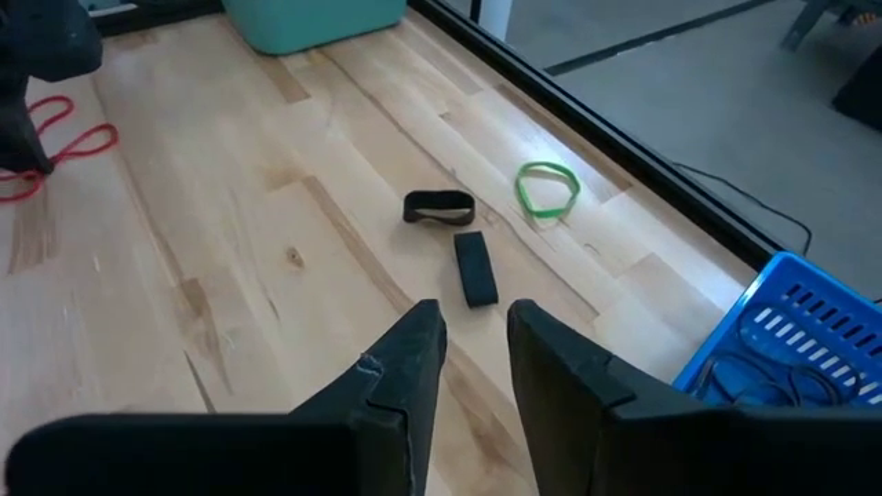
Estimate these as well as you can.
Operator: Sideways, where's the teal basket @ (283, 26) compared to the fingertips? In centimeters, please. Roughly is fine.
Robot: From here, 16 centimeters left.
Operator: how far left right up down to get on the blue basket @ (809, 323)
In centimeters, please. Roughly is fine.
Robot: Slide 22 centimeters right and 9 centimeters down.
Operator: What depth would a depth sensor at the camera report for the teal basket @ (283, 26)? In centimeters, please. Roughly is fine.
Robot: It's 44 centimeters away.
